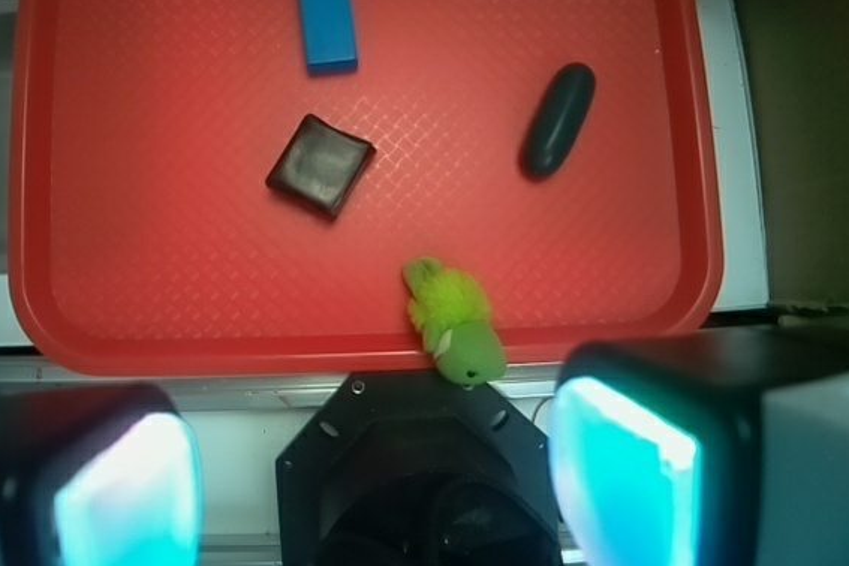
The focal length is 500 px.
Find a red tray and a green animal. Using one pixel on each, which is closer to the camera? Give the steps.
Red tray: at (60, 172), depth ≈ 29.0 cm
Green animal: at (457, 324), depth ≈ 25.2 cm
Compare the depths: 25.2 < 29.0
Closer: green animal
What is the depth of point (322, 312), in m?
0.29
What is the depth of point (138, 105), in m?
0.29
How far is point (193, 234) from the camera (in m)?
0.29
